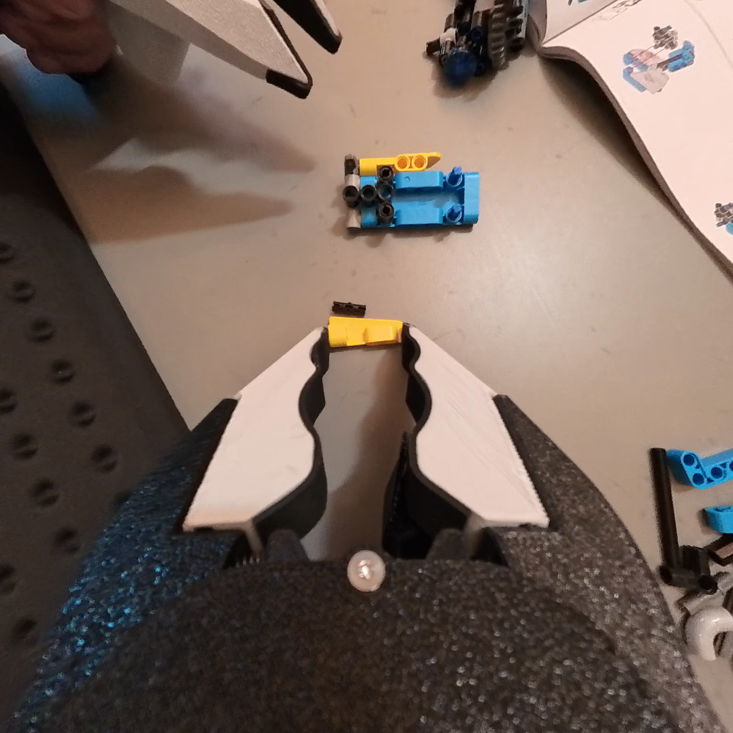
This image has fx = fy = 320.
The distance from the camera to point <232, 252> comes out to one hundred sixty-seven millimetres.
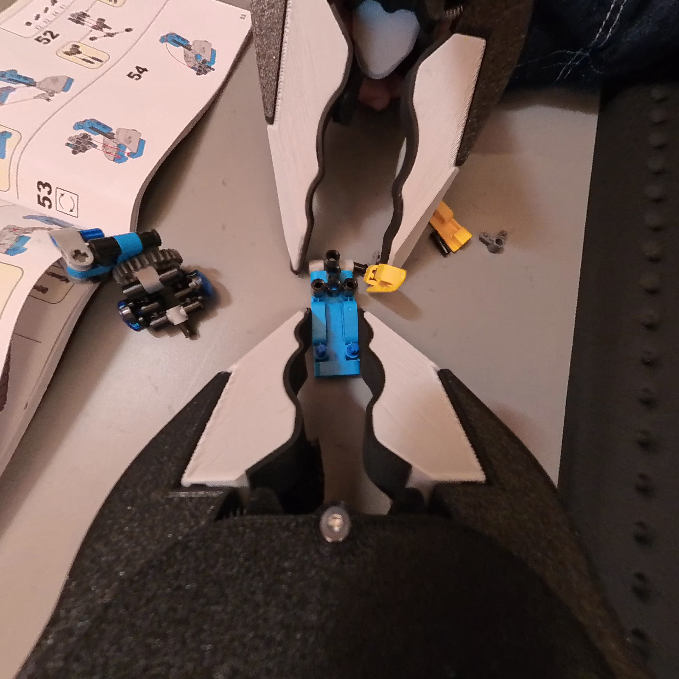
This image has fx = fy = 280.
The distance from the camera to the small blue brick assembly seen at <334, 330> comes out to one hundred forty-nine millimetres.
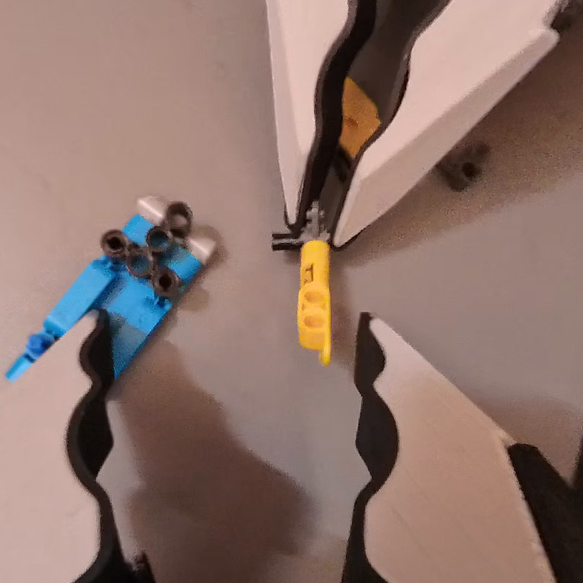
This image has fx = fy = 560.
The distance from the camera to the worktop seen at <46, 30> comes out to one hundred sixty-five millimetres.
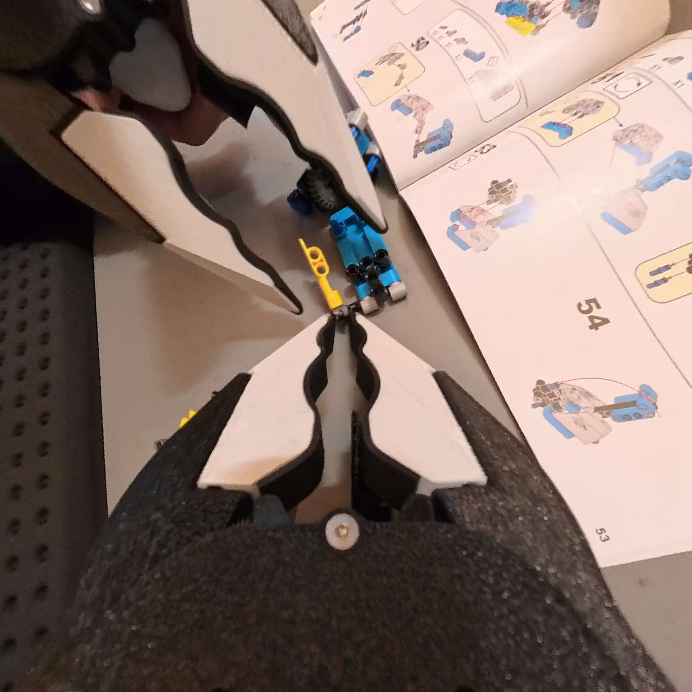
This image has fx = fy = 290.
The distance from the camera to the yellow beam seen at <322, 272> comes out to one hundred forty-seven millimetres.
